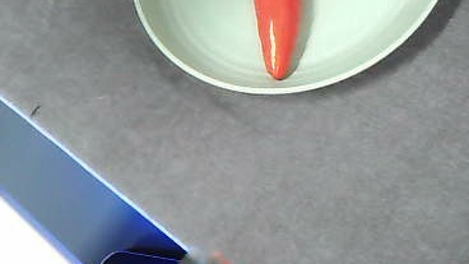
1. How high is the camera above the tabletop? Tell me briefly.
The camera is at 32.8 cm.
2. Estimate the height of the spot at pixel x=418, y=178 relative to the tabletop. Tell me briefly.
It's 0.0 cm up.
